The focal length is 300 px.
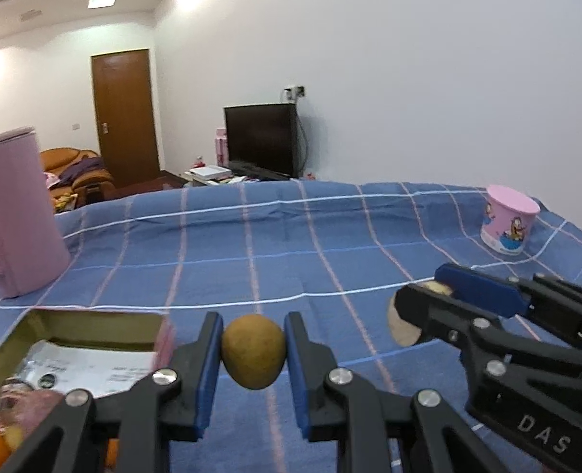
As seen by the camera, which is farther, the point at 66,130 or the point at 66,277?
the point at 66,130

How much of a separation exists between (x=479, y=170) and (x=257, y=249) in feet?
3.391

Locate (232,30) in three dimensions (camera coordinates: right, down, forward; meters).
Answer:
(-0.409, -1.675, 1.918)

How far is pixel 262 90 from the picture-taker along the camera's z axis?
6.204ft

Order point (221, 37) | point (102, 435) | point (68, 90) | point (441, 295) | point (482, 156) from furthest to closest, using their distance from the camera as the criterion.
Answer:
point (68, 90)
point (221, 37)
point (482, 156)
point (441, 295)
point (102, 435)

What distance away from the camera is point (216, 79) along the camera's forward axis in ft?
7.595

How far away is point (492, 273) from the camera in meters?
0.326

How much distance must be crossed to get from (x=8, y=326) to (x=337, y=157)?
158.9cm

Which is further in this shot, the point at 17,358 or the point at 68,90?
the point at 68,90

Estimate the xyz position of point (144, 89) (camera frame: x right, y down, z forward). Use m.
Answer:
(-2.075, -2.194, 3.519)

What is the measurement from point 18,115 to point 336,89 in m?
3.981

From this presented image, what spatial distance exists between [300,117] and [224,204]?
147.6 centimetres

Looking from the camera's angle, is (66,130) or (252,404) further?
(66,130)

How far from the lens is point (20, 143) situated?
0.764 feet

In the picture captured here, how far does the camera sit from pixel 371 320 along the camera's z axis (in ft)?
0.855

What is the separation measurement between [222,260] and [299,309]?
0.433ft

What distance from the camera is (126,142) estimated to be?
141.73 inches

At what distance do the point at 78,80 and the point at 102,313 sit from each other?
4.371 meters

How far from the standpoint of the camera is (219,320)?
0.111 m

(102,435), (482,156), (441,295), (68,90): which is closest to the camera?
(102,435)

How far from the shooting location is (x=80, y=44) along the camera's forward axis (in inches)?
102.92

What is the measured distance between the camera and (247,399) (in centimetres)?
17.9

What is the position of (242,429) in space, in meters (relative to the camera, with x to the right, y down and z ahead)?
(-0.028, 0.124, 0.157)
